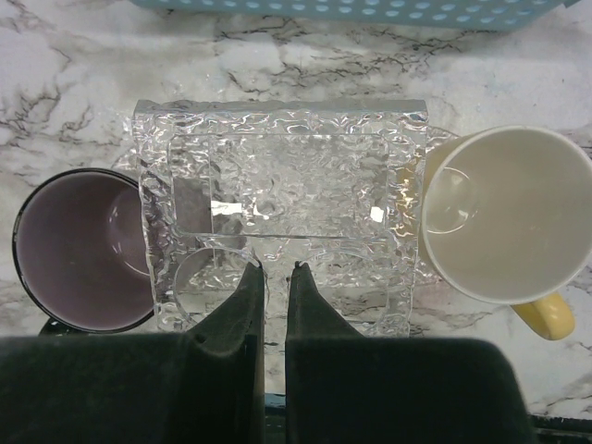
Can you tell how far the point at column 363, row 181 is from the camera? -> It's roughly 129 mm from the lens.
So how far away from us is the point at column 146, row 293 in this picture? -> Somewhere near 231 mm.
The point at column 363, row 181 is how far from the point at column 146, row 293? -> Straight line: 168 mm.
